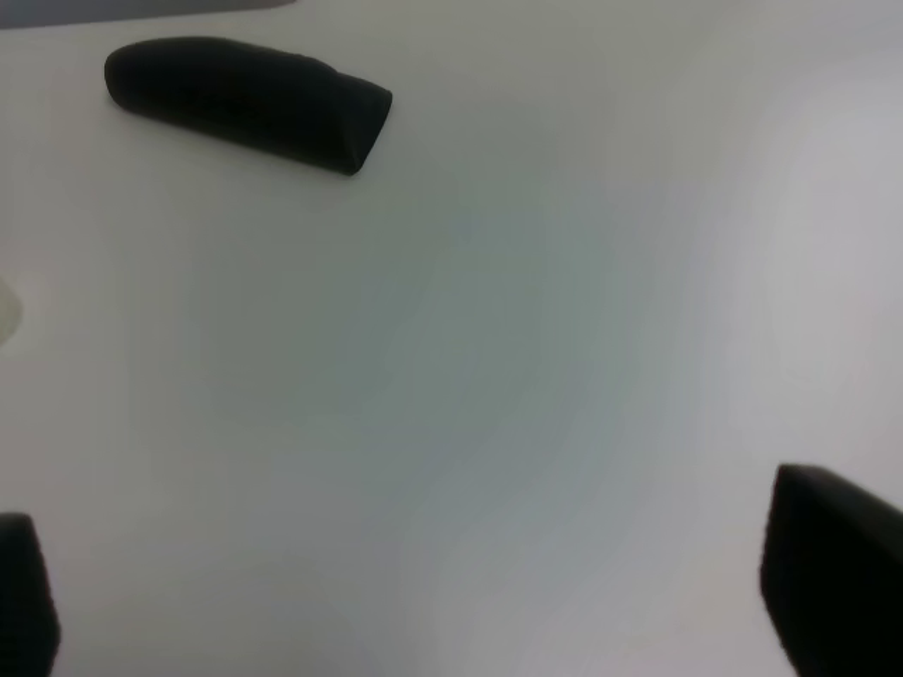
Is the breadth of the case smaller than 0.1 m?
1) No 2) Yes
2

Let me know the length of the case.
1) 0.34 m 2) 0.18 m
2

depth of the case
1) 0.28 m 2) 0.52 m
2

